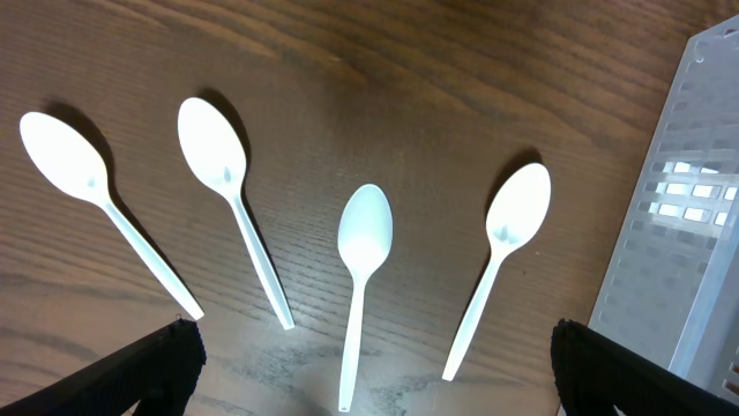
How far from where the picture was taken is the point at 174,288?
0.867 feet

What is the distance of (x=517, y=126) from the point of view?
0.26 m

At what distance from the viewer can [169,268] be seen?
26.3 cm

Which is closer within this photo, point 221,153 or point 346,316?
point 221,153

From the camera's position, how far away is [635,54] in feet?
0.83

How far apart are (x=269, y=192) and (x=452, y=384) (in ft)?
0.64

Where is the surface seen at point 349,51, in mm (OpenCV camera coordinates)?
(-15, -104, 248)

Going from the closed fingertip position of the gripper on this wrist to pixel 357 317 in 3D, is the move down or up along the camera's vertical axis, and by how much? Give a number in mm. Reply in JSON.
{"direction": "down", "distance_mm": 44}

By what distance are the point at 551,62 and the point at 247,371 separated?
30.6 cm

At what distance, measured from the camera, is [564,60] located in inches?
9.91

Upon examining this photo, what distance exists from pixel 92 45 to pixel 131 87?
0.04 meters

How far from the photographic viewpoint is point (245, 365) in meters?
0.28

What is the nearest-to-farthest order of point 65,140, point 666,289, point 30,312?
1. point 666,289
2. point 65,140
3. point 30,312

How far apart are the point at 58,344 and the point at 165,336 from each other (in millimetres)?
272

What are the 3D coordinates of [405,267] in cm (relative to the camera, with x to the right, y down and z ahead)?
(2.4, 4.2, 26.8)

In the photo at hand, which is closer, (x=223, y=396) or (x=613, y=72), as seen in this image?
(x=613, y=72)

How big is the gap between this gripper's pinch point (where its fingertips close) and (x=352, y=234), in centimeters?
16.5

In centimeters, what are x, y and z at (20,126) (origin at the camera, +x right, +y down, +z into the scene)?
(-22.1, -5.2, 23.3)

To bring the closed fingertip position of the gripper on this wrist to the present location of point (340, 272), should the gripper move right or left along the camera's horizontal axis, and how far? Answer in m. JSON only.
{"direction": "left", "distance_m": 0.022}

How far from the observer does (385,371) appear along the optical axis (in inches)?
10.94

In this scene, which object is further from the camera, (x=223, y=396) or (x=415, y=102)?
(x=223, y=396)

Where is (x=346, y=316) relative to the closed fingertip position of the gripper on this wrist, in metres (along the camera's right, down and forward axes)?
(-0.017, 0.044, 0.176)

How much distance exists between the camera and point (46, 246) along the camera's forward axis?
10.25 inches

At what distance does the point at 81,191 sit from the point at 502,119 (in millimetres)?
287

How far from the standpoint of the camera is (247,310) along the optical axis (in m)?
0.27

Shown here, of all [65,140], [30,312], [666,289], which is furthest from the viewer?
[30,312]

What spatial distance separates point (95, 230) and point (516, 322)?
0.31 meters
